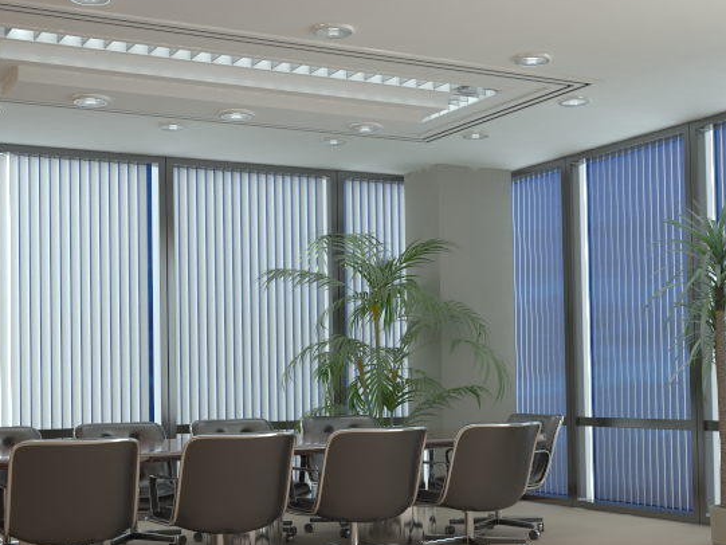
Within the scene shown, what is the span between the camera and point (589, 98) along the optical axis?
8228 millimetres

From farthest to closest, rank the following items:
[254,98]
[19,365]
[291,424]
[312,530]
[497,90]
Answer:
[291,424] → [19,365] → [312,530] → [497,90] → [254,98]

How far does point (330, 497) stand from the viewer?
262 inches

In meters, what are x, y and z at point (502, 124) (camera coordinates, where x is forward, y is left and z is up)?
(9.01, -1.06, 1.12)

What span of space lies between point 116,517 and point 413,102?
11.2ft

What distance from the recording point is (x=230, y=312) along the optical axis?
34.0 feet

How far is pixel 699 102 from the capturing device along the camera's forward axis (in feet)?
27.5

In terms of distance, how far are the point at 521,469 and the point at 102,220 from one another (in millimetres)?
4408

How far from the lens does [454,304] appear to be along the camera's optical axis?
10.3 m

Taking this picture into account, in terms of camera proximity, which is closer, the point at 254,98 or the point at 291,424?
the point at 254,98

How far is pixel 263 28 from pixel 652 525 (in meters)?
4.74

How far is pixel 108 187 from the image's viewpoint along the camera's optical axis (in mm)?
9947

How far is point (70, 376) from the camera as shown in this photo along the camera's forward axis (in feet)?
31.7

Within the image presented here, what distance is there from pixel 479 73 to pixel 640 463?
382 centimetres

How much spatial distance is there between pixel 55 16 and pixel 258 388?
4.83 meters

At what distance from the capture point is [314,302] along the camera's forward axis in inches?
423

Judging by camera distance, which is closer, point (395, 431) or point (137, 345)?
point (395, 431)

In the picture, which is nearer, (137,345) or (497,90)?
(497,90)

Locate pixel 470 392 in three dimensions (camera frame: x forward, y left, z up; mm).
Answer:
(9962, -910, -1018)

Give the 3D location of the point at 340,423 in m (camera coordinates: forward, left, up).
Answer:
(9.09, 0.18, -1.17)

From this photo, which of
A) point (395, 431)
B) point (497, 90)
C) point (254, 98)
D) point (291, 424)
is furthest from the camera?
point (291, 424)

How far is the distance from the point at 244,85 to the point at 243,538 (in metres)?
2.79

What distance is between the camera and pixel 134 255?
999cm
